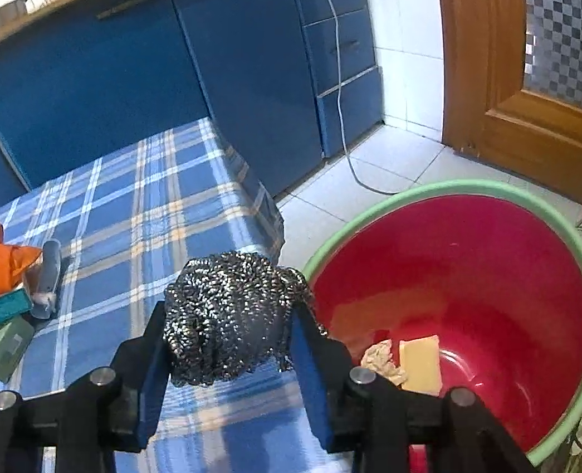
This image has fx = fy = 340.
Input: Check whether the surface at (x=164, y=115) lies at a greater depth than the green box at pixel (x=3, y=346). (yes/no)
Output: Yes.
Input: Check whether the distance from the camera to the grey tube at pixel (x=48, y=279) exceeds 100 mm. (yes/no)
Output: Yes.
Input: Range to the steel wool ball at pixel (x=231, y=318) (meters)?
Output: 0.099 m.
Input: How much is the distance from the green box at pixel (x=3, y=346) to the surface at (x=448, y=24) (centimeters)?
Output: 124.9 cm.
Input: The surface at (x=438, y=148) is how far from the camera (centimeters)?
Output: 122.9 cm.
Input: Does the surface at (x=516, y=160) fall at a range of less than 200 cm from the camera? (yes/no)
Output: Yes.
